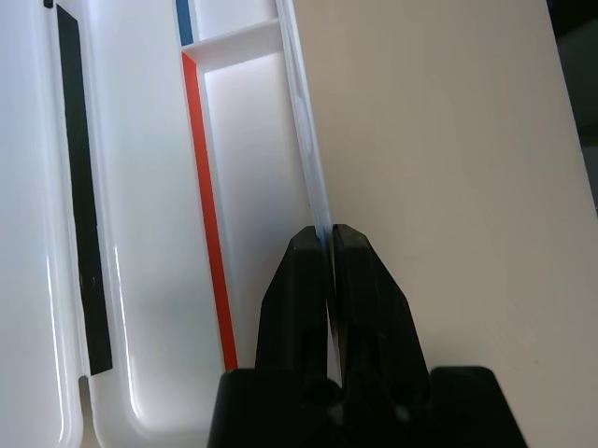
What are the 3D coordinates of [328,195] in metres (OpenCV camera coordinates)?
(0.012, -0.012, 0.152)

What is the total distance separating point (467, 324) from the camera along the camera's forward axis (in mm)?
138

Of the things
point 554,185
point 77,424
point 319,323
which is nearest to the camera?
point 319,323

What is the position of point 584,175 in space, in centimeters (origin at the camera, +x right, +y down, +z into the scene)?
(10.9, -1.9, 14.0)

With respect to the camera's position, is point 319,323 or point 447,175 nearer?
point 319,323

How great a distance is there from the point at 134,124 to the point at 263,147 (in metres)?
0.051

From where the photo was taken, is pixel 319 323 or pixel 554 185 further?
pixel 554 185

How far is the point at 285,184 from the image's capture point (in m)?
0.134

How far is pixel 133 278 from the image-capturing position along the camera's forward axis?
0.134m

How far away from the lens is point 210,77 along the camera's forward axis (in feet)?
0.479

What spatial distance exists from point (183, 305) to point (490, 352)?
0.372ft

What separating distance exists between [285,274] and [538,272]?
105 mm

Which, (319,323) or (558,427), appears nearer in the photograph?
(319,323)

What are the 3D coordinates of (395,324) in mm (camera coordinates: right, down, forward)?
(20, 21, 78)

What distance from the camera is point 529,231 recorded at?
14.0 cm

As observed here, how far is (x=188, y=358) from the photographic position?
0.423 feet

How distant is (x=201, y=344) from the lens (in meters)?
0.129

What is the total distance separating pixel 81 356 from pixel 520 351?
15.2cm

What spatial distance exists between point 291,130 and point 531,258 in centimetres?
10.2

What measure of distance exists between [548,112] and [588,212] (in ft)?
0.137

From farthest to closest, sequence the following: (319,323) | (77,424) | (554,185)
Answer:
1. (554,185)
2. (77,424)
3. (319,323)

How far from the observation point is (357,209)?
0.150 m

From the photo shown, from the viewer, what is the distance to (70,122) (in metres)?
0.134
